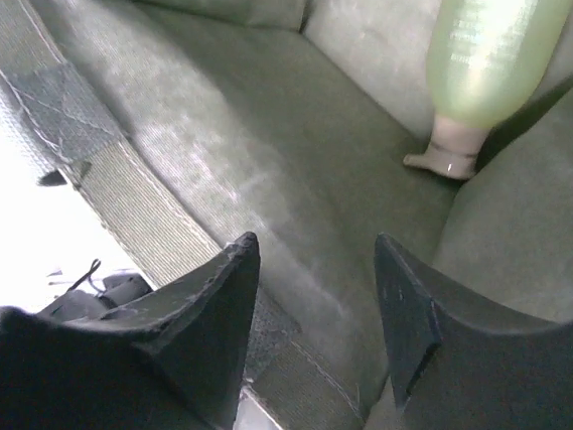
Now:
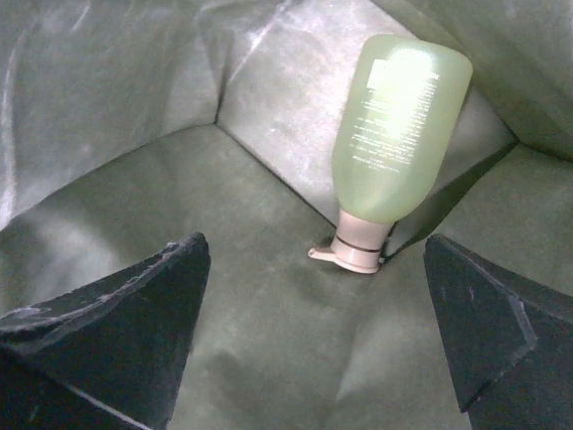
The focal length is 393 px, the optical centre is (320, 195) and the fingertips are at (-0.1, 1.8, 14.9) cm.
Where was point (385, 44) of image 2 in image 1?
out of view
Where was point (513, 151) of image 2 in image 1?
out of view
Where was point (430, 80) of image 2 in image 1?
out of view
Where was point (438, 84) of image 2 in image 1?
out of view
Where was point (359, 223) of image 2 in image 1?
[455, 126]
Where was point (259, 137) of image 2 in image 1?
[349, 43]
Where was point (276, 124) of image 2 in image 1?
[367, 28]
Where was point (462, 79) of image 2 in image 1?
out of view
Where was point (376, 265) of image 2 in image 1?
[473, 170]
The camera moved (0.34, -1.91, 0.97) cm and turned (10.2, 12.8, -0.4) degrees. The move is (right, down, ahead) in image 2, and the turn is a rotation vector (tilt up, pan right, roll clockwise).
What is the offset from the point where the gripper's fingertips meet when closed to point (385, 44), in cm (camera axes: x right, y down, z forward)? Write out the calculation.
Match in image 1: out of view, so can't triangulate
Depth ≈ 29.1 cm
Right of the camera = (x - centre x) · depth / focal length = (385 - 320) · 29.1 / 393 = 4.8 cm
Down from the camera = (y - centre y) · depth / focal length = (44 - 195) · 29.1 / 393 = -11.2 cm
Offset = (right, down, depth) - fingertips = (4.8, -11.2, 29.1) - (-0.1, 1.8, 14.9) = (4.9, -13.0, 14.2) cm
If I closed now, would that point be between the fingertips? no
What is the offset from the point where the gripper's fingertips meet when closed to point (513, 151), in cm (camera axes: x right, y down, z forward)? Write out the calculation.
Match in image 1: out of view, so can't triangulate
Depth ≈ 31.4 cm
Right of the camera = (x - centre x) · depth / focal length = (513 - 320) · 31.4 / 393 = 15.4 cm
Down from the camera = (y - centre y) · depth / focal length = (151 - 195) · 31.4 / 393 = -3.5 cm
Offset = (right, down, depth) - fingertips = (15.4, -3.5, 31.4) - (-0.1, 1.8, 14.9) = (15.5, -5.3, 16.5) cm
If I closed now, would that point be between the fingertips? no
